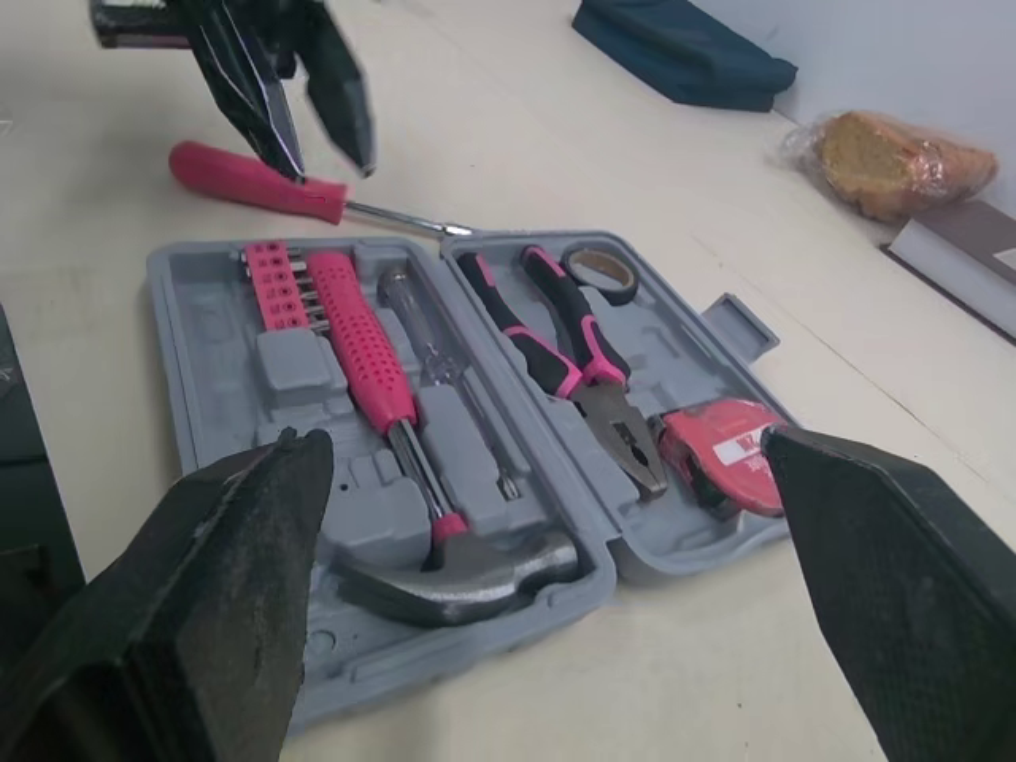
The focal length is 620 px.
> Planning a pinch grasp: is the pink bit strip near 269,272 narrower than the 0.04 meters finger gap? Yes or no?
yes
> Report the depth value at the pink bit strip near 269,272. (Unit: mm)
Looks like 260 millimeters.
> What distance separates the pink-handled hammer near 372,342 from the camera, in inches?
Depth: 9.6 inches.
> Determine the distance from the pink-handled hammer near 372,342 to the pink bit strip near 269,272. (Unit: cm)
roughly 5.8 centimeters
